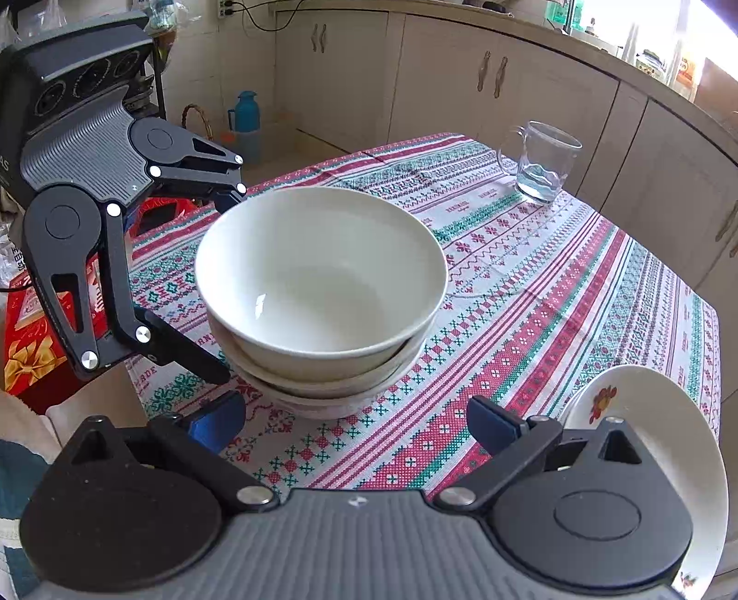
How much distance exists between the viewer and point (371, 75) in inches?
42.91

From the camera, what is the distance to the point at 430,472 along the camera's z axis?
0.172m

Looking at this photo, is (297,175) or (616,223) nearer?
(297,175)

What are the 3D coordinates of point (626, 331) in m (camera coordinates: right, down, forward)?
(0.260, 0.014, 0.258)

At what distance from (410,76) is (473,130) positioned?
310mm

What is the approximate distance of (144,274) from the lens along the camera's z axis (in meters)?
0.255

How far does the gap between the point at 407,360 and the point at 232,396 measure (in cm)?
7.6

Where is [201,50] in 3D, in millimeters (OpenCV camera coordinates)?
(-721, -1231, 1100)

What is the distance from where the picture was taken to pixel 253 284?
165 mm

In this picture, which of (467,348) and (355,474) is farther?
(467,348)

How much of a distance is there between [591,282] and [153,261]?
16.86 inches

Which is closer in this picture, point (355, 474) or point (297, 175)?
point (355, 474)

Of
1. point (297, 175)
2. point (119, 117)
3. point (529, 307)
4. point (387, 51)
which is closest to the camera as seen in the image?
point (119, 117)

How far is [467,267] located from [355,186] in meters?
0.161

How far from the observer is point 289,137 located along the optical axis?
1.563 meters

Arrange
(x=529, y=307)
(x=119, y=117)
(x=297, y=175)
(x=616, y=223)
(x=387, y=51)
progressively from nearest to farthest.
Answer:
(x=119, y=117), (x=529, y=307), (x=297, y=175), (x=616, y=223), (x=387, y=51)

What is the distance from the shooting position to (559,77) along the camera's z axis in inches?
25.03

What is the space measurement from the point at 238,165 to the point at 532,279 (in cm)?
26.4

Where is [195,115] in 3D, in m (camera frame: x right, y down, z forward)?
(-0.765, -0.952, 1.289)

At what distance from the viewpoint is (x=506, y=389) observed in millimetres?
210

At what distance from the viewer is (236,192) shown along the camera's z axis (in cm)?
19.7

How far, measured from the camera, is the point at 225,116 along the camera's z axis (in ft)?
4.686

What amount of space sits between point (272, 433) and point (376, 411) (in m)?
0.061
